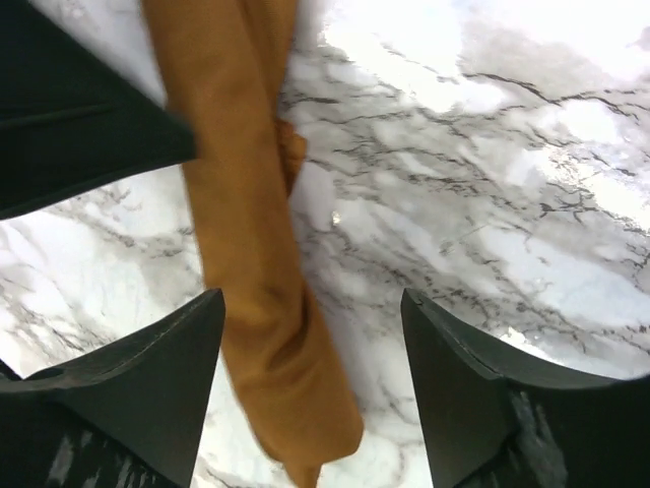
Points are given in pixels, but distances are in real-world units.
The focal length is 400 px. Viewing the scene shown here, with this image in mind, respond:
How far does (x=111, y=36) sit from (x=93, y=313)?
174 millimetres

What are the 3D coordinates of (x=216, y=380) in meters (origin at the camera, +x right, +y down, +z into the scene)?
(-0.068, 0.082, 0.244)

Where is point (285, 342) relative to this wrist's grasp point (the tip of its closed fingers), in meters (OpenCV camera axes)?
(-0.012, 0.022, 0.026)

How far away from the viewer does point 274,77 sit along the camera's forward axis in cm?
17.7

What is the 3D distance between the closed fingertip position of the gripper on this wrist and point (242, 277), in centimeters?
3.9

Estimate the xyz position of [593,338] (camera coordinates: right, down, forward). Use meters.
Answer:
(0.111, 0.038, 0.165)

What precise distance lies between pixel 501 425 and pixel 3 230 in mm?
342

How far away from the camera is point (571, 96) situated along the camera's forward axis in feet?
0.488

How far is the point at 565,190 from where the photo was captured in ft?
0.513

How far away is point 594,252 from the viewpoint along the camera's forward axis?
0.158m

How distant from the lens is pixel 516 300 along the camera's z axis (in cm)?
17.2

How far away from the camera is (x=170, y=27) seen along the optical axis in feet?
0.497

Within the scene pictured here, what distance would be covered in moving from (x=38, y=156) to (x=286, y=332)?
110 millimetres

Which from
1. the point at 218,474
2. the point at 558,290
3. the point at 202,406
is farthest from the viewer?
the point at 218,474

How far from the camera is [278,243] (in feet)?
0.562

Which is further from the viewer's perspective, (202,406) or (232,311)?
(232,311)

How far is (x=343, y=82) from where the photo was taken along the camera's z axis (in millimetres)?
177

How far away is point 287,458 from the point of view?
0.184 m

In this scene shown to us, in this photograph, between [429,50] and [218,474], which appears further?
[218,474]

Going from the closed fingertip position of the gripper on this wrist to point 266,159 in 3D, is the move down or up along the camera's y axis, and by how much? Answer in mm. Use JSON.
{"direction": "up", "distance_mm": 56}

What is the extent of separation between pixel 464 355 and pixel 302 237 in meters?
0.127

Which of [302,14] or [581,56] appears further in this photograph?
[302,14]

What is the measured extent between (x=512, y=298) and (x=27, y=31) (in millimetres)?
191

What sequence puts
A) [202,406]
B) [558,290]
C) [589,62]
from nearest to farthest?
1. [202,406]
2. [589,62]
3. [558,290]

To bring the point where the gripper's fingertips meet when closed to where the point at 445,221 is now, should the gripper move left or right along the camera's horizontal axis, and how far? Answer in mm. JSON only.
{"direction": "right", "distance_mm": 58}

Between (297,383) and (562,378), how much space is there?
0.128m

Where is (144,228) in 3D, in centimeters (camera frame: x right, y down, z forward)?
(-10.9, -1.1, 23.6)
